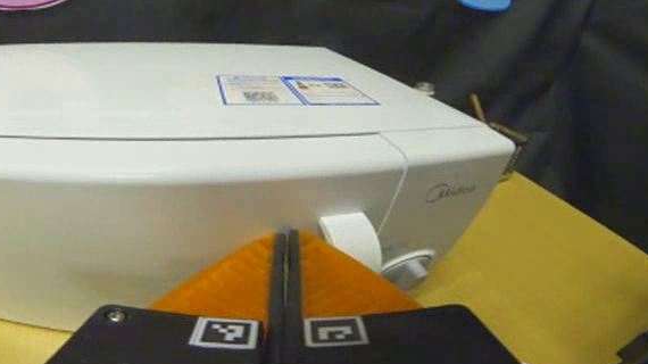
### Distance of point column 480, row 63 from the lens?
Around 0.595 m.

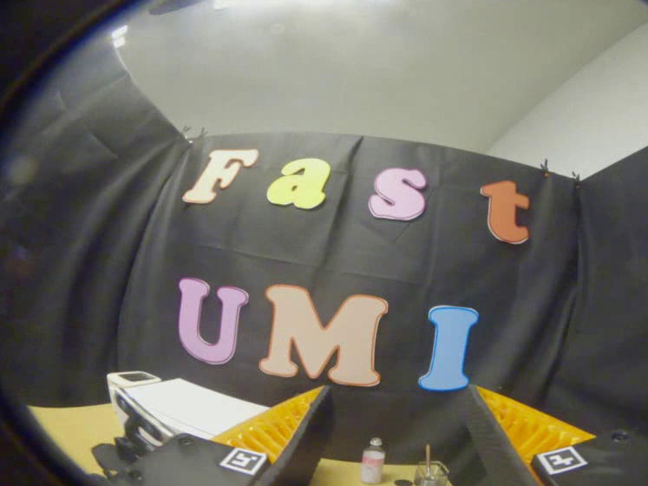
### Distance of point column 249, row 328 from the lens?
Around 0.817 m.

